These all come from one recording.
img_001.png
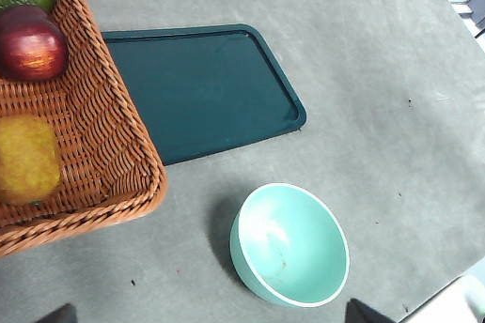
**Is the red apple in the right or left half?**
Left.

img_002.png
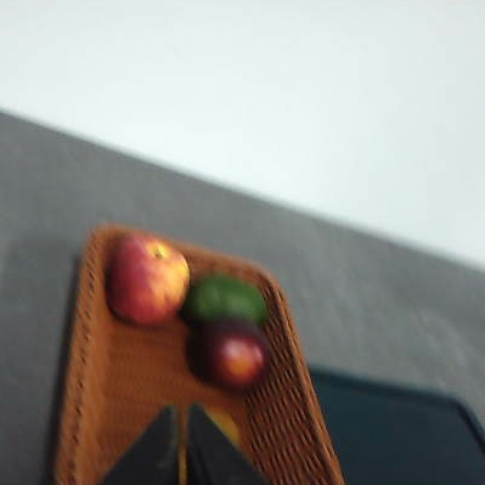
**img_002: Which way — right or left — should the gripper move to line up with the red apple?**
Left.

